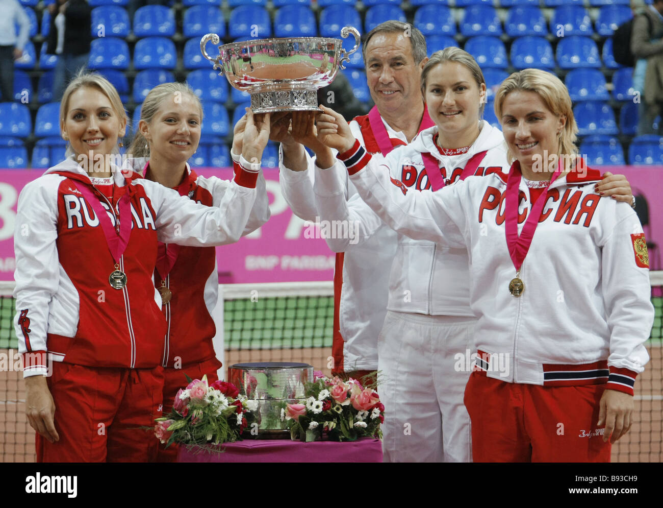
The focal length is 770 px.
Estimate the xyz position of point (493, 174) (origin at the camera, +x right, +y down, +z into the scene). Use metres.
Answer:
(0.67, -0.33, 3.21)

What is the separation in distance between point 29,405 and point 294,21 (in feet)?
26.8

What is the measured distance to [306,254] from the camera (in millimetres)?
7820

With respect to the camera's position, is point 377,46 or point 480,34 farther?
point 480,34

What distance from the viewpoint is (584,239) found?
285 centimetres

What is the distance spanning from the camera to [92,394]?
10.00 ft

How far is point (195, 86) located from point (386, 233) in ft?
20.8

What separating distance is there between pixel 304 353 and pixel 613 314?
4.94m

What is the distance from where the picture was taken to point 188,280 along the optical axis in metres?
3.54

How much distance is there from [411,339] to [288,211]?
453 cm

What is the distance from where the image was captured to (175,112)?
355 centimetres

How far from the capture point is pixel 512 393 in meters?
2.89

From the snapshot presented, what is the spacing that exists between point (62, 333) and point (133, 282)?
1.12 ft

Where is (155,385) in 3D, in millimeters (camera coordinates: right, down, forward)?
(-735, 546, 3225)

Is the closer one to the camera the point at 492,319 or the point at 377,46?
the point at 492,319

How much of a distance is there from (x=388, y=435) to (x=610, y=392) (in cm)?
105

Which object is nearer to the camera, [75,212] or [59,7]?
[75,212]

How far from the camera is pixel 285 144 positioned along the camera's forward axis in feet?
10.9

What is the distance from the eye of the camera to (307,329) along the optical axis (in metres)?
7.82

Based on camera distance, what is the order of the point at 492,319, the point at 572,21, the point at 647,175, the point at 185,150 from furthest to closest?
the point at 572,21 → the point at 647,175 → the point at 185,150 → the point at 492,319

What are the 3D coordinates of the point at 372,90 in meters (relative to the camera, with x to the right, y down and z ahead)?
(0.21, -0.85, 4.02)

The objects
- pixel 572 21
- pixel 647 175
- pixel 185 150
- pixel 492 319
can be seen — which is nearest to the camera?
pixel 492 319

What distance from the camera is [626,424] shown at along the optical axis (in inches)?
109
